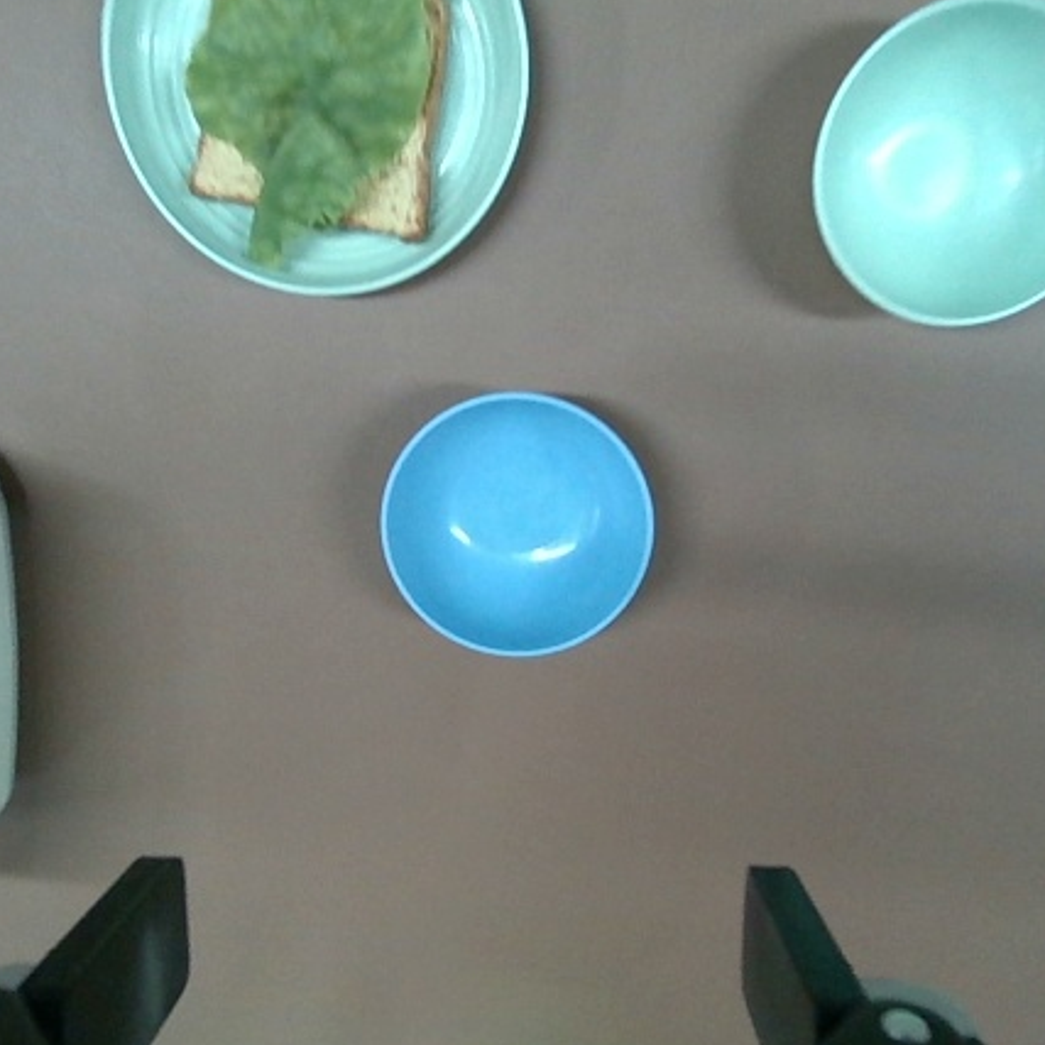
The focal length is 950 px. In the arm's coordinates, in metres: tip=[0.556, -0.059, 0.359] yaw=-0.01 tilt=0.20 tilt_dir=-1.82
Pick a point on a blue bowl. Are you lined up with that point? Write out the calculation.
Blue bowl: pixel (515, 500)
Spot straight below the gripper: (537, 489)
Error right in the picture ≈ -0.012 m
Error up in the picture ≈ -0.005 m
Picture right, in the arm's axes = (cos(yaw), sin(yaw)) = (cos(-0.01), sin(-0.01)) = (1.000, -0.010)
Picture up, in the arm's axes = (-sin(yaw), cos(yaw)) = (0.010, 1.000)
Move = error right × picture right + error up × picture up = -0.012 × (1.000, -0.010) + (-0.005) × (0.010, 1.000) = (-0.012, -0.005) m
Target = tip + move = (0.556, -0.059) + (-0.012, -0.005) = (0.544, -0.064) m
Distance to move = √((-0.012)² + (-0.005)²) = 0.013 m
Lined up (within 0.02 m)? 0.013 < 0.02, so yes
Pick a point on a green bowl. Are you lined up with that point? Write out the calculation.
Green bowl: pixel (977, 143)
Spot straight below the gripper: (537, 489)
Error right in the picture ≈ 0.210 m
Error up in the picture ≈ 0.167 m
Picture right, in the arm's axes = (cos(yaw), sin(yaw)) = (cos(-0.01), sin(-0.01)) = (1.000, -0.010)
Picture up, in the arm's axes = (-sin(yaw), cos(yaw)) = (0.010, 1.000)
Move = error right × picture right + error up × picture up = 0.210 × (1.000, -0.010) + 0.167 × (0.010, 1.000) = (0.212, 0.165) m
Target = tip + move = (0.556, -0.059) + (0.212, 0.165) = (0.768, 0.106) m
Distance to move = √(0.212² + 0.165²) = 0.269 m
Lined up (within 0.02 m)? 0.269 ≥ 0.02, so no
